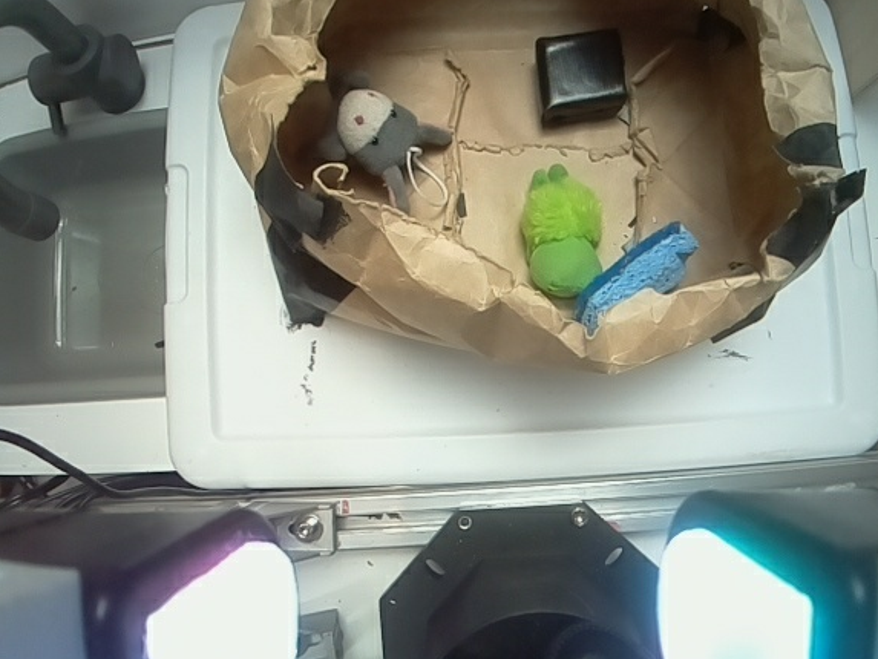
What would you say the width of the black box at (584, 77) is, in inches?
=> Roughly 2 inches.
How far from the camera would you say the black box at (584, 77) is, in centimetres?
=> Roughly 27 centimetres.
